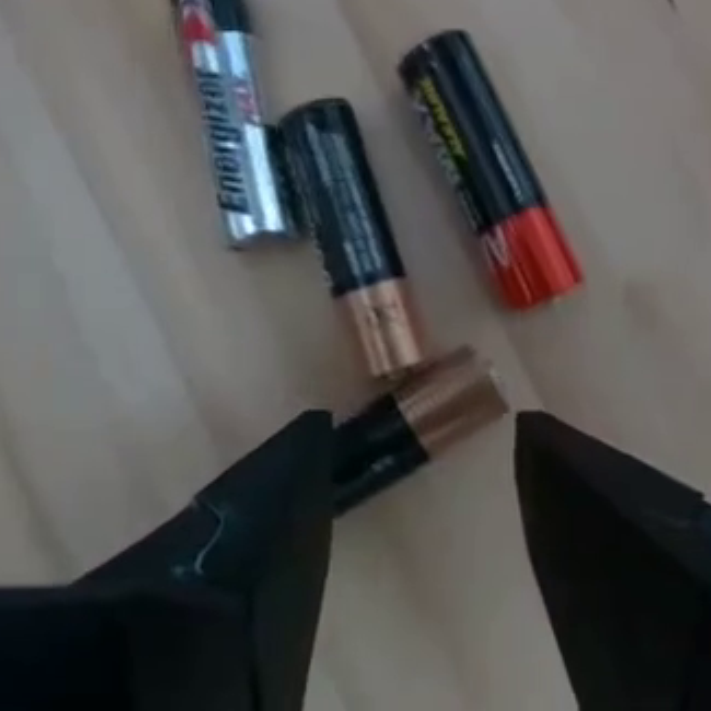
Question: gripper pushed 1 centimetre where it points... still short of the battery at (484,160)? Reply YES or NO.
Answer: YES

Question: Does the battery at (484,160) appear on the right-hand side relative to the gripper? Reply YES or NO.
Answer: YES

